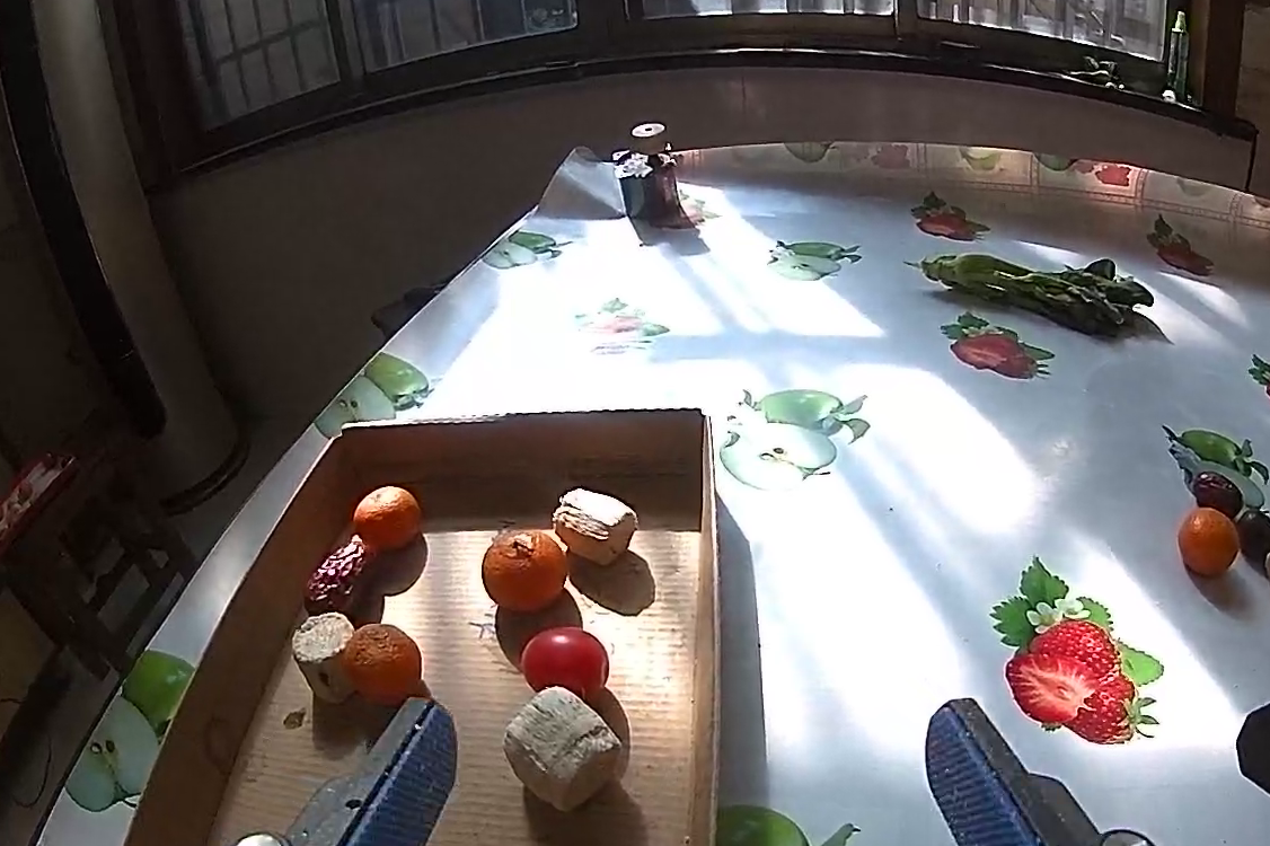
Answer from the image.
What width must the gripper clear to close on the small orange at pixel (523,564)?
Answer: Edge to edge, the small orange at pixel (523,564) spans 3.5 centimetres.
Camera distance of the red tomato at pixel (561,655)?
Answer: The camera sees the red tomato at pixel (561,655) at a depth of 23.6 centimetres.
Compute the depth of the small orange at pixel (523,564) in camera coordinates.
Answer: From where the picture was taken, the small orange at pixel (523,564) is about 26.8 centimetres away.
